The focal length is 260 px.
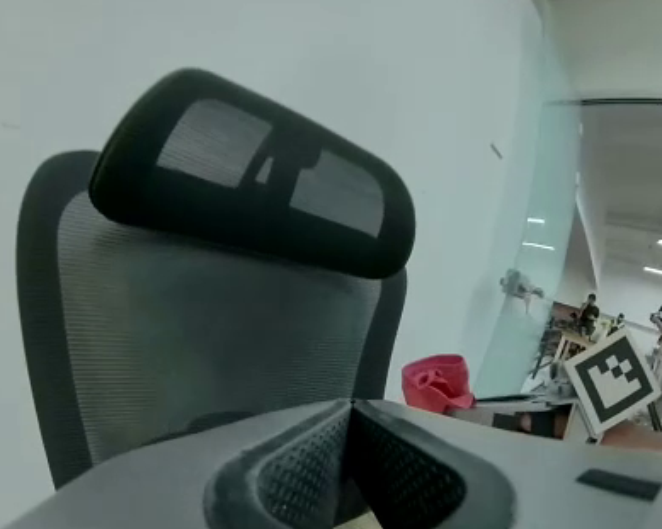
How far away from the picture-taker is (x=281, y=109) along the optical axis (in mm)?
282

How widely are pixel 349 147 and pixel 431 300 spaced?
0.475 m

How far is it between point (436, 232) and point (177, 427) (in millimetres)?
640

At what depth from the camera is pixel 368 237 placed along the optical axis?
0.334 meters

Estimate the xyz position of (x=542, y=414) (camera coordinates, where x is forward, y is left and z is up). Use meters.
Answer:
(0.154, -0.174, -0.125)

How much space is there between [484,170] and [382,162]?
0.548 meters

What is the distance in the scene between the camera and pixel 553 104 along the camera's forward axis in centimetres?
90.1

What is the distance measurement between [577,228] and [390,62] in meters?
3.844

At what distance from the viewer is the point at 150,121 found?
17.4 cm

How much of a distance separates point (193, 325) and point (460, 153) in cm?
71.6

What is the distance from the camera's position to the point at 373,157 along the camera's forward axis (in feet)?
1.102

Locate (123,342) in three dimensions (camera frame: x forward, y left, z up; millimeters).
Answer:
(227, 221, -80)

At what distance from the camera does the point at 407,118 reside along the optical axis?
0.508 metres

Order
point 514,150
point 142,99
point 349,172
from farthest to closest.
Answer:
1. point 514,150
2. point 349,172
3. point 142,99

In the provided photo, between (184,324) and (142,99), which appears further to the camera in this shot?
(184,324)

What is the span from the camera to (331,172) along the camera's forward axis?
0.309m

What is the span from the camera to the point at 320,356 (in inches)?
14.01

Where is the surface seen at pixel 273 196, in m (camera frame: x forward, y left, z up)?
(0.278, 0.064, 0.075)

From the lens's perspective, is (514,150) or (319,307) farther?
(514,150)

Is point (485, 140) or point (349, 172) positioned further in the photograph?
point (485, 140)

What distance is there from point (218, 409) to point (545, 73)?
1712mm

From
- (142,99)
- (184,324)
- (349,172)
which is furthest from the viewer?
(349,172)

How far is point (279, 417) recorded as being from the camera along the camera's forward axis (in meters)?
0.088
